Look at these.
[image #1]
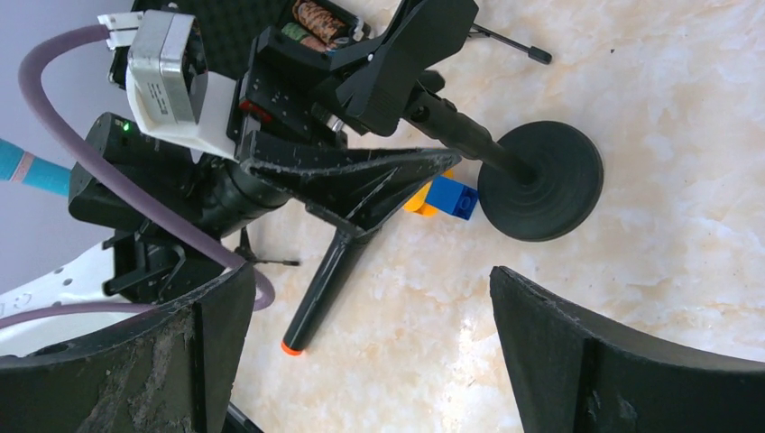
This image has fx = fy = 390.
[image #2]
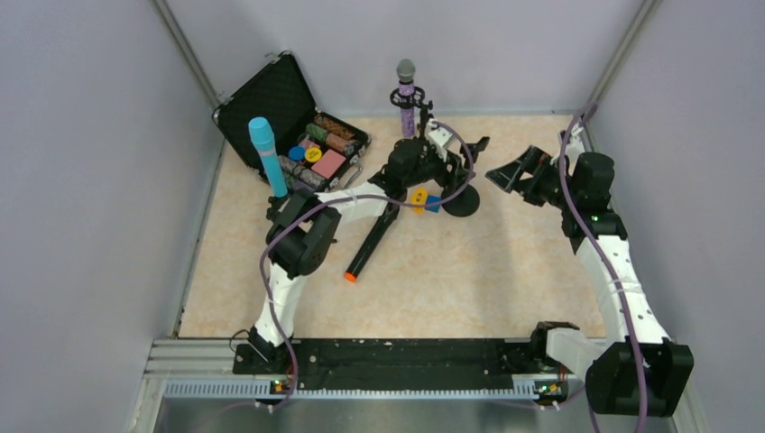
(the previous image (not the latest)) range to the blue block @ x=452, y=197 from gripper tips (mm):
243
